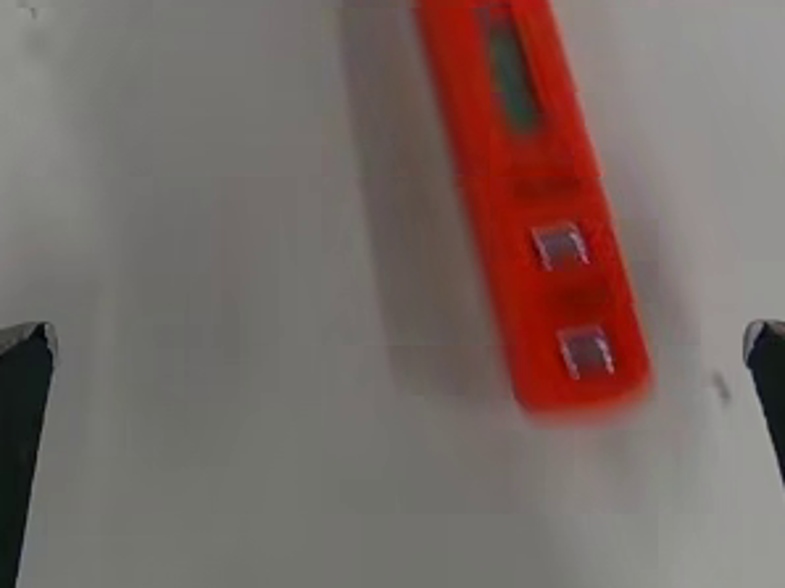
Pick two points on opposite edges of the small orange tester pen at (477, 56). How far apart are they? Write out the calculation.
Actual span ≈ 1.7 cm
Edge pixels: (431, 69), (556, 36)
Span in pixels = √((556 − 431)² + (69 − 36)²) = 129 px
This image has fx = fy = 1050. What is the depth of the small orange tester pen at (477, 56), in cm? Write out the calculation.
Depth = focal length × actual span / span in pixels = 1050 × 1.7 / 129 = 13.8 cm
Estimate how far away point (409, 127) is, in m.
0.140
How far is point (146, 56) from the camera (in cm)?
14.1
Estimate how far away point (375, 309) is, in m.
0.136
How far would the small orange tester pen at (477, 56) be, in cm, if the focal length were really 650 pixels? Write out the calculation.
Depth = focal length × actual span / span in pixels = 650 × 1.7 / 129 = 8.6 cm
